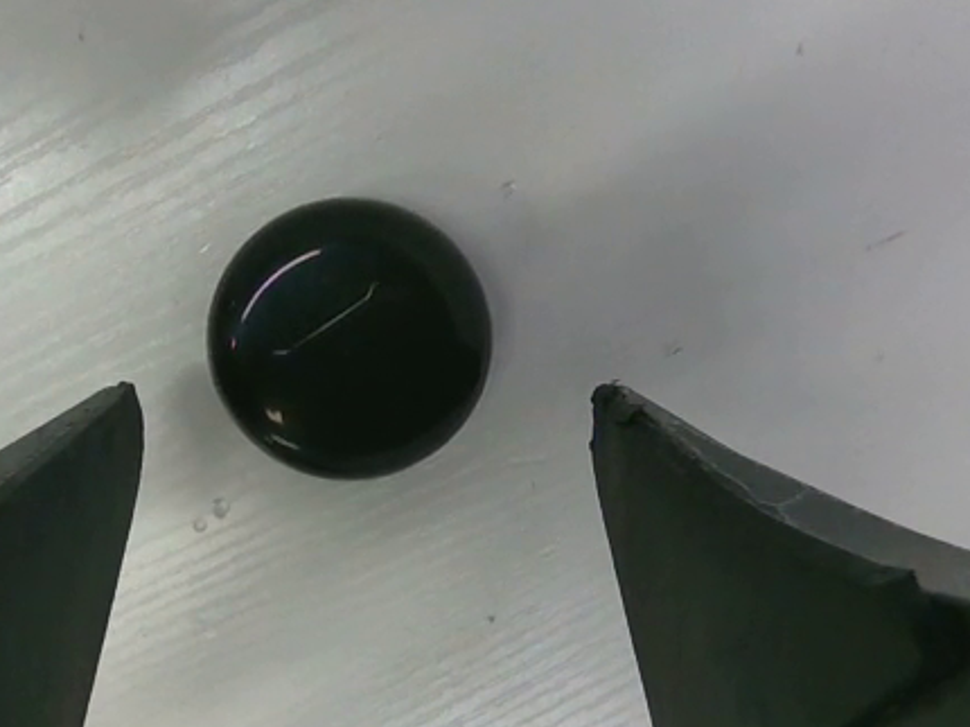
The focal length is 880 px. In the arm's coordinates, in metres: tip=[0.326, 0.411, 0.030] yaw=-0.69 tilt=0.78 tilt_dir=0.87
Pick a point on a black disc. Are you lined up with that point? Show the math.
Black disc: pixel (348, 328)
Where the gripper would land if it went straight down: (365, 402)
Error right in the image ≈ -0.002 m
Error up in the image ≈ 0.012 m
Image right, in the arm's axes = (cos(yaw), sin(yaw)) = (cos(-0.69), sin(-0.69)) = (0.771, -0.637)
Image up, in the arm's axes = (-sin(yaw), cos(yaw)) = (0.637, 0.771)
Move = error right × image right + error up × image up = -0.002 × (0.771, -0.637) + 0.012 × (0.637, 0.771) = (0.006, 0.011) m
New position = tip + move = (0.326, 0.411) + (0.006, 0.011) = (0.332, 0.422) m
Length of the move = √(0.006² + 0.011²) = 0.013 m
Lined up (within 0.02 m)? 0.013 < 0.02, so yes
